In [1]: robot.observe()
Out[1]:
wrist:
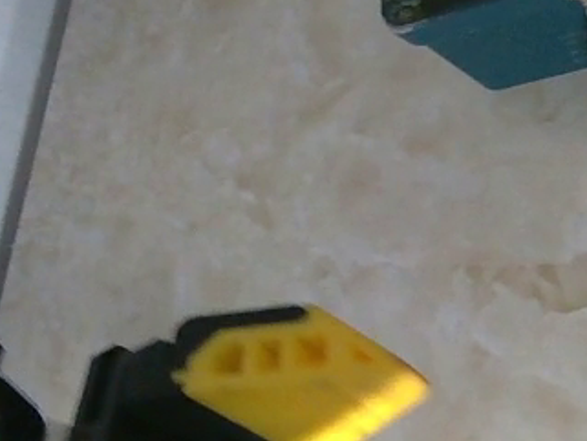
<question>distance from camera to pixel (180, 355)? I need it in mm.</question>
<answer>about 201 millimeters</answer>
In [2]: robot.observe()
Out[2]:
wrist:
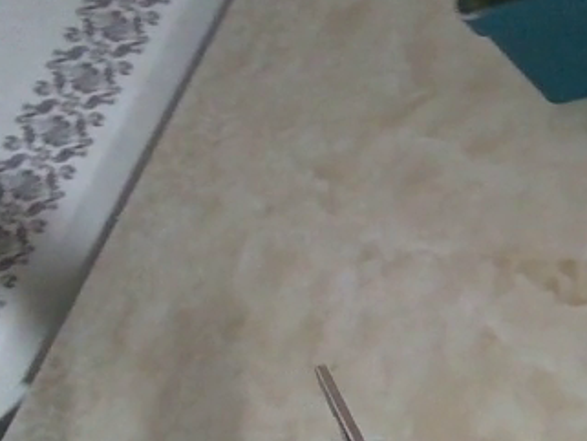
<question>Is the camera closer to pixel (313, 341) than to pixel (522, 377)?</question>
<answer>no</answer>
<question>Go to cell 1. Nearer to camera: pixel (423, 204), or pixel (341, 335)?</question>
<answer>pixel (341, 335)</answer>
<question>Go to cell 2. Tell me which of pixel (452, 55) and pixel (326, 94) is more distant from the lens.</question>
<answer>pixel (326, 94)</answer>
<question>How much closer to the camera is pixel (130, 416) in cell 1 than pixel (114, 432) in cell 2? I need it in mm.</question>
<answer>333 millimeters</answer>
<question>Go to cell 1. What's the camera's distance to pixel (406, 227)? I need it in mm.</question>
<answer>about 357 millimeters</answer>
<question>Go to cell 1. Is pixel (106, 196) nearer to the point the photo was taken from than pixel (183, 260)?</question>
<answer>no</answer>
